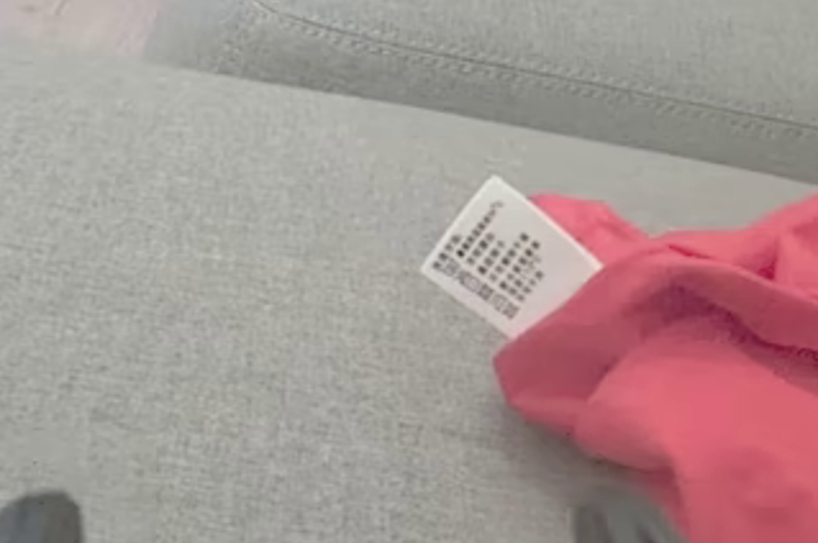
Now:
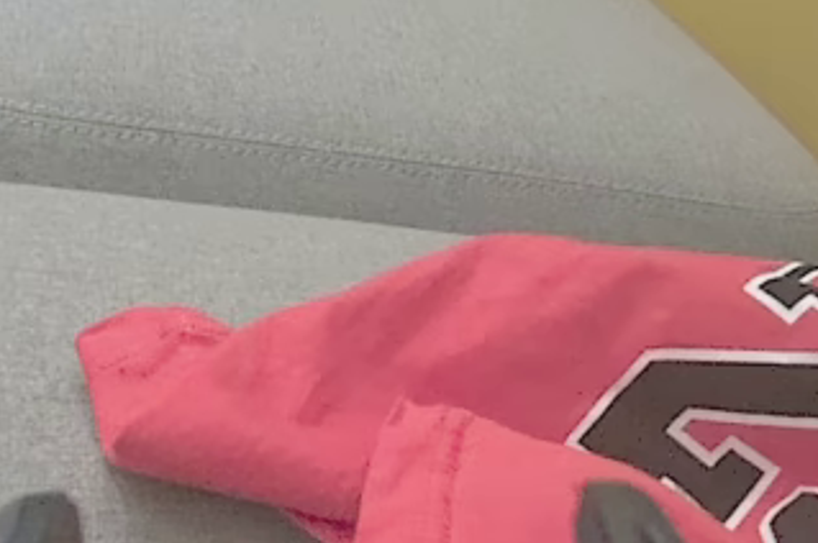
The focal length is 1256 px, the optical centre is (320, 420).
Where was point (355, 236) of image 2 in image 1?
[711, 175]
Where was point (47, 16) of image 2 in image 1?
out of view
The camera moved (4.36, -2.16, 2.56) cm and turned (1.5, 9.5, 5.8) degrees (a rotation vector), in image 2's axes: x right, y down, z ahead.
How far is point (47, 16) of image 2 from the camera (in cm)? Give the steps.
Match in image 1: out of view, so can't triangulate
Depth ≈ 60.1 cm
